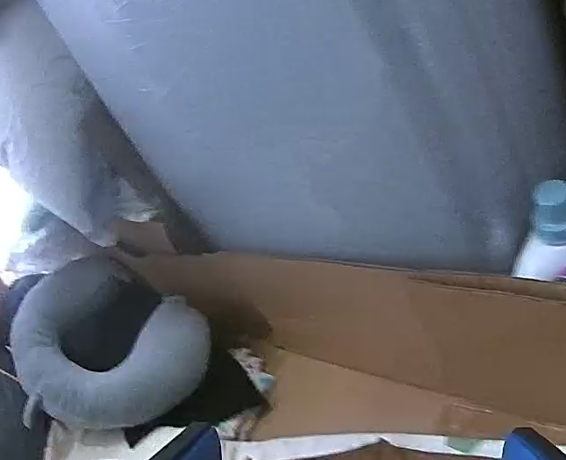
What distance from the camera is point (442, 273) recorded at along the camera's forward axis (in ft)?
2.054

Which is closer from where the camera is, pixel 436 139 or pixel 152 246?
pixel 436 139

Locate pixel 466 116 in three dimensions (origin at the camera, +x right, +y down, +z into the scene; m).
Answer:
(0.166, -0.107, 0.583)

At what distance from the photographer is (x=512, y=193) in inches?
25.64

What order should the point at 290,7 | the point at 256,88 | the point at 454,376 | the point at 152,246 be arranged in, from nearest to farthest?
the point at 290,7
the point at 256,88
the point at 454,376
the point at 152,246

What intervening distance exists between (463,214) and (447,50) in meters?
0.165

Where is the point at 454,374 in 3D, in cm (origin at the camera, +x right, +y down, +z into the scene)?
(19.5, 16.5, 72.5)

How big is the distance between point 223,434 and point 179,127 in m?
0.415

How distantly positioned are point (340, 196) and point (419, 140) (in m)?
0.126

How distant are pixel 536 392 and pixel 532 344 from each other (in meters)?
0.088

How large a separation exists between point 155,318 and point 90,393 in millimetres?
141

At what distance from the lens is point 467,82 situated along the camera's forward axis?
1.898 feet

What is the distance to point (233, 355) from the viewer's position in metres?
0.970

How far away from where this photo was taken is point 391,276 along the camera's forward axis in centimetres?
65.4

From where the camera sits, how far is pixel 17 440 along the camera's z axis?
0.864 metres

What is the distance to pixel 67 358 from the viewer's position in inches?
35.35

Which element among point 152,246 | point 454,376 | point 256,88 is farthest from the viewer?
point 152,246

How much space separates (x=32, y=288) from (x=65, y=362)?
0.500ft

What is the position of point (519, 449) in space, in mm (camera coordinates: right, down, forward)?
(44, 41, 114)

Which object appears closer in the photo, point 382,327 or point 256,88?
point 256,88

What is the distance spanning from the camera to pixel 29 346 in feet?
2.922

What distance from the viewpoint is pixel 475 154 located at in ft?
1.975

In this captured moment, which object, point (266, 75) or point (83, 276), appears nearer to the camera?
point (266, 75)
